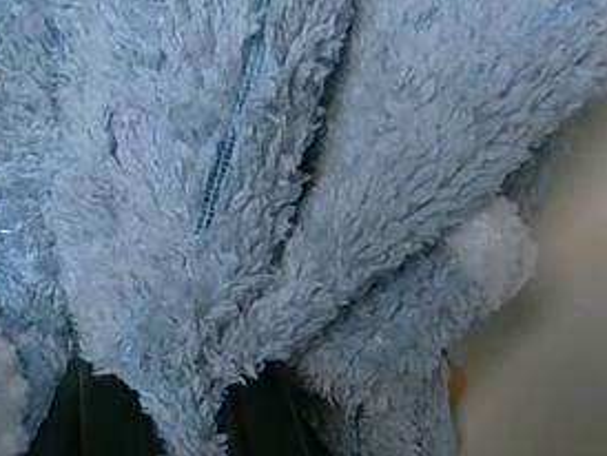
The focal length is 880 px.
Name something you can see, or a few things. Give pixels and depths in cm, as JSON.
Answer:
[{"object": "rag", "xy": [193, 140], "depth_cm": 11.4}]

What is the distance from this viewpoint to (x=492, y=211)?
12.3 cm

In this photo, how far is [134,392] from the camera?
10.7 cm

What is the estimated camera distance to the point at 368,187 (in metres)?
0.117

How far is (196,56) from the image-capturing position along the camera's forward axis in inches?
4.56

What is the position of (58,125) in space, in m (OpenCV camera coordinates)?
(-0.033, -0.014, 0.117)

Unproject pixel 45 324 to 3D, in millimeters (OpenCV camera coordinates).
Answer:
(-34, 13, 113)

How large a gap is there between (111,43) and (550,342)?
0.338 feet

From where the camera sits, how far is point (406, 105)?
12.0 centimetres

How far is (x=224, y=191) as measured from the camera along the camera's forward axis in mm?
113

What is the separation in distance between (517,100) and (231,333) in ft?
0.158

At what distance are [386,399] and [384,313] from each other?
0.012m

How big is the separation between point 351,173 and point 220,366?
0.030 m

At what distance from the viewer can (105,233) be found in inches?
4.44

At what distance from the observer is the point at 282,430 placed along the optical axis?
0.102 m
